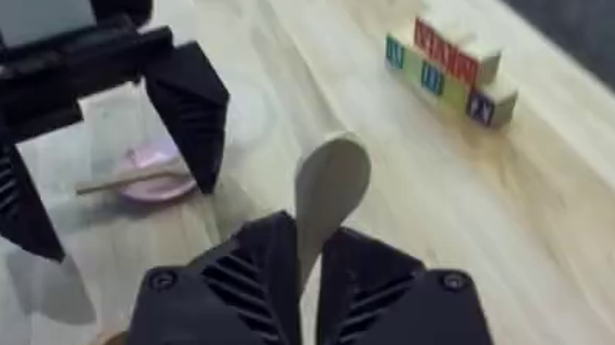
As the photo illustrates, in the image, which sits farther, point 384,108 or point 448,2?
point 448,2

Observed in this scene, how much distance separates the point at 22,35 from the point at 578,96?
493 mm

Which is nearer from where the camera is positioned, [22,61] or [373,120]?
[22,61]

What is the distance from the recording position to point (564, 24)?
2776 millimetres

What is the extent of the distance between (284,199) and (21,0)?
0.23 metres

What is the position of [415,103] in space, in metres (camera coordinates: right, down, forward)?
(0.106, -0.067, 0.564)

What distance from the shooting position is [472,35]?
0.54m

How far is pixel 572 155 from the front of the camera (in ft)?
1.66

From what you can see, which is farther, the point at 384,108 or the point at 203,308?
the point at 384,108

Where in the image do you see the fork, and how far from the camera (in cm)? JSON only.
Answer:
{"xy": [128, 178], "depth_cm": 46.6}

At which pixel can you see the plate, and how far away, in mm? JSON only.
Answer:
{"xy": [159, 191], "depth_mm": 462}

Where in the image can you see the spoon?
[328,200]

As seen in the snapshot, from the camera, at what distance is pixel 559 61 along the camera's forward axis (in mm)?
615

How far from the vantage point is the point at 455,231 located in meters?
0.44

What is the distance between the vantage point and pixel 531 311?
1.262ft

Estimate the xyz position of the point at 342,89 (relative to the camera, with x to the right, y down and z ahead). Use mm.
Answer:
(36, -84, 584)

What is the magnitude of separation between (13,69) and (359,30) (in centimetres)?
41.7

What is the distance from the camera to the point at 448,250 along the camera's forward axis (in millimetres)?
425

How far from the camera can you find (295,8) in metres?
0.72

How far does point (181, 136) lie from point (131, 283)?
0.11m
